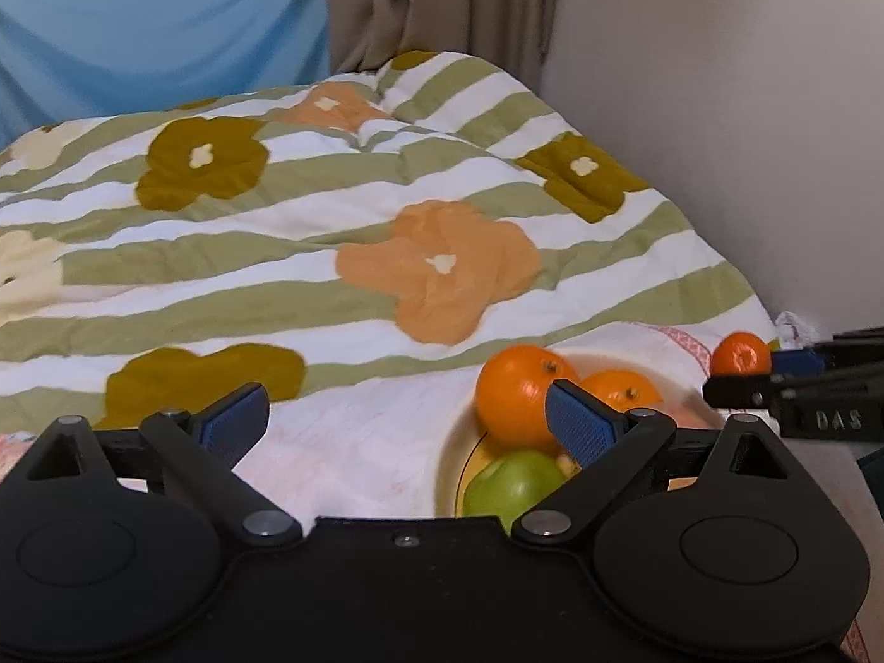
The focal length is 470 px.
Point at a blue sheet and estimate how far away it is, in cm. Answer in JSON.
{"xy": [182, 0], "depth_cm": 99.5}
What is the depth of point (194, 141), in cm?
77.6
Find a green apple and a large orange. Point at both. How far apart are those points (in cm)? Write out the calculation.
Green apple: pixel (518, 478), depth ≈ 20.2 cm
Large orange: pixel (515, 379), depth ≈ 22.6 cm
Difference across the image ≈ 4.4 cm
Depth difference = 22.6 − 20.2 = 2.4 cm
Total distance = √(difference across the image² + depth difference²) = √(4.4² + 2.4²) = 5.0 cm
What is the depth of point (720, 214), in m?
0.843
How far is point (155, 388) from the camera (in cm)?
49.0
